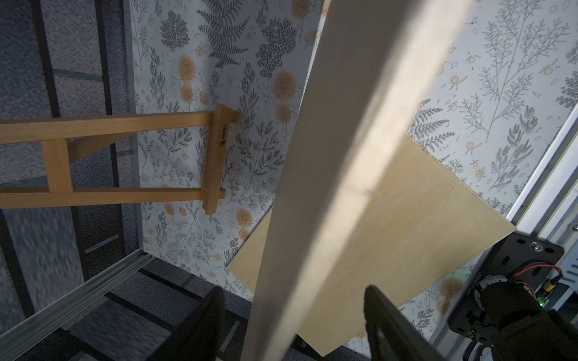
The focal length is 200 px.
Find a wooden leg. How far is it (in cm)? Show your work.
Pixel: (217, 136)
Edges: (206, 213), (222, 105)
Apparent size = sqrt((222 - 206)**2 + (213 - 105)**2) = 109 px
Real size ~ 19.1 cm
Distance = focal length * real size / apparent size = 200 * 19.1 / 109 = 35.0 cm
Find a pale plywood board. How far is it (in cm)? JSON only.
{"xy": [426, 226], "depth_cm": 32.6}
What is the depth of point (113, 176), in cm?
47.8
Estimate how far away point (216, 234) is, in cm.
47.2
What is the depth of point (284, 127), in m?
0.36
